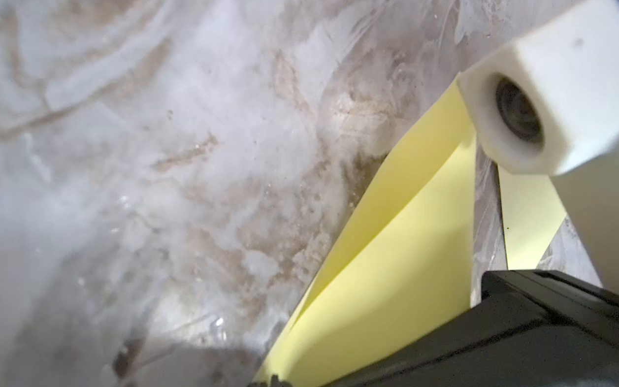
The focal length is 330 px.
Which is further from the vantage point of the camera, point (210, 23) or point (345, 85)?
point (345, 85)

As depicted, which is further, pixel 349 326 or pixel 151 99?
pixel 349 326

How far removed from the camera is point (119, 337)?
0.07m

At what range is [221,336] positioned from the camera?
8.6 cm

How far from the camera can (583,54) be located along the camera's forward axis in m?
0.08

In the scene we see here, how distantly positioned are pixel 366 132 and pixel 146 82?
0.263 feet

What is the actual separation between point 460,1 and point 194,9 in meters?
0.15

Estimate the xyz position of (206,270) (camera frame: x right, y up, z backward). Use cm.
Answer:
(-2.7, -1.9, -8.3)

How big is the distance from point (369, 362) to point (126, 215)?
0.279ft

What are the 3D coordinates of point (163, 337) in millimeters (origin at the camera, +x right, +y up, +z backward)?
(-36, -33, -75)

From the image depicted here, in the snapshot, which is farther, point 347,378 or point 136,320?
point 347,378

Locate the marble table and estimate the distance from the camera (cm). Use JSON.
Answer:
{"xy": [110, 109], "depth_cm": 6.8}

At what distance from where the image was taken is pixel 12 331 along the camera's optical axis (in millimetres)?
56

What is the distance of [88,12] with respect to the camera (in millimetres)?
65

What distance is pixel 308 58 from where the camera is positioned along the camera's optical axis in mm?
108

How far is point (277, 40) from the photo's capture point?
9.9 cm

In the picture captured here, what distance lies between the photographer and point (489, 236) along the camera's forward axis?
0.21 metres

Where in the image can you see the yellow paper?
[382, 273]

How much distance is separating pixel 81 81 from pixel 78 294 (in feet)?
0.14
